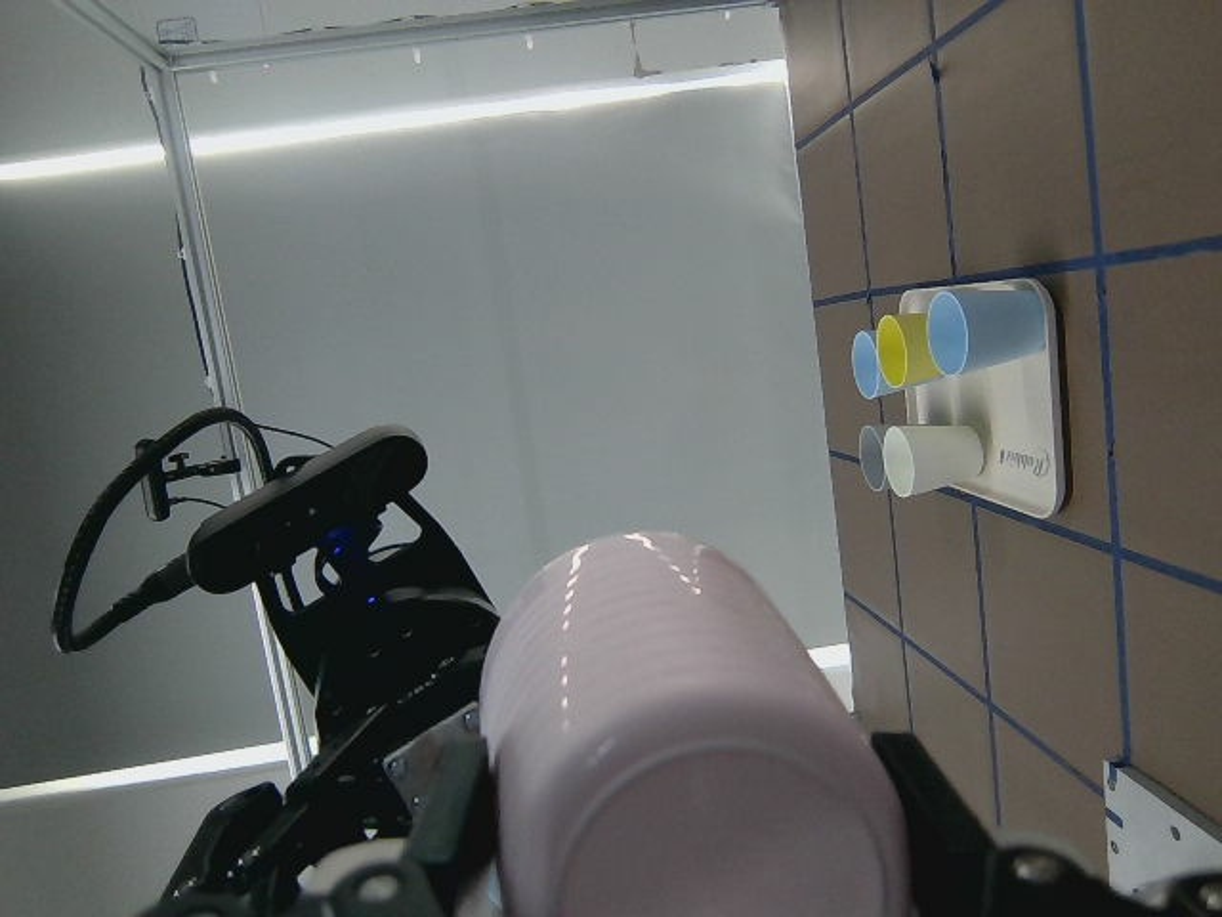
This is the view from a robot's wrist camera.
(1) To push the light blue cup at (x=982, y=329) off the farther of the photo's left and right edges, which side of it do I poke, right or left?
Solution: right
(2) Suppose you trimmed away the left half of the picture. Would most of the light blue cup at (x=982, y=329) remain?
Solution: yes
